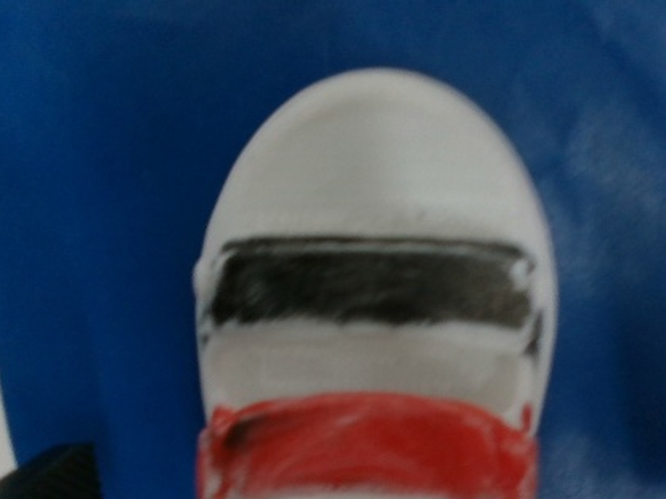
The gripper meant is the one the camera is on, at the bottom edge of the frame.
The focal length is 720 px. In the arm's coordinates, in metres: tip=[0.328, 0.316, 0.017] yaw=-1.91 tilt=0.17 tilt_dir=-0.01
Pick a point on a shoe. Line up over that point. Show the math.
Shoe: pixel (373, 369)
Going straight down, the gripper lands at: (421, 480)
Gap right in the image: about -0.008 m
Gap up in the image: about 0.022 m
Image right, in the arm's axes = (cos(yaw), sin(yaw)) = (cos(-1.91), sin(-1.91)) = (-0.333, -0.943)
Image up, in the arm's axes = (-sin(yaw), cos(yaw)) = (0.943, -0.333)
Move = gap right * image right + gap up * image up = -0.008 * (-0.333, -0.943) + 0.022 * (0.943, -0.333) = (0.023, 0.000) m
Goal = tip + move = (0.328, 0.316) + (0.023, 0.000) = (0.351, 0.316) m
Length of the move = sqrt(0.023^2 + 0.000^2) = 0.023 m
Lined up before the move (within 0.02 m)? 0.023 >= 0.02, so no
